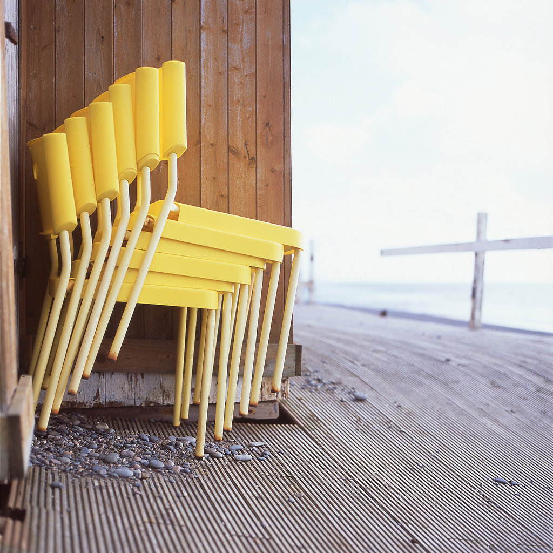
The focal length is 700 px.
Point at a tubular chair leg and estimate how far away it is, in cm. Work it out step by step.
Position in the image: (52, 317)
Endpoints: (34, 403), (67, 232)
Apparent span = sqrt((67 - 34)^2 + (403 - 232)^2) = 174 px
Physical span ≈ 48.5 cm
Depth = focal length * physical span / apparent span = 700 * 48.5 / 174 = 195.1 cm
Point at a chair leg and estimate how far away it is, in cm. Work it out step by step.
Position in the image: (123, 263)
Endpoints: (76, 385), (148, 169)
Apparent span = sqrt((148 - 76)^2 + (385 - 169)^2) = 228 px
Physical span ≈ 62.1 cm
Depth = focal length * physical span / apparent span = 700 * 62.1 / 228 = 190.7 cm
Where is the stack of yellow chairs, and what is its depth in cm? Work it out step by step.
Position in the image: (150, 254)
Endpoints: (89, 105), (222, 437)
Apparent span = sqrt((222 - 89)^2 + (437 - 105)^2) = 358 px
Physical span ≈ 100.5 cm
Depth = focal length * physical span / apparent span = 700 * 100.5 / 358 = 196.5 cm
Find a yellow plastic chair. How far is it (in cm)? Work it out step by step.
Position in the image: (157, 295)
Endpoints: (45, 137), (204, 440)
Apparent span = sqrt((204 - 45)^2 + (440 - 137)^2) = 342 px
Physical span ≈ 98.6 cm
Depth = focal length * physical span / apparent span = 700 * 98.6 / 342 = 201.8 cm
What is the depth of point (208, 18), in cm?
252.3
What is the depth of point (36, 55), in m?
2.356
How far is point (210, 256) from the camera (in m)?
2.029
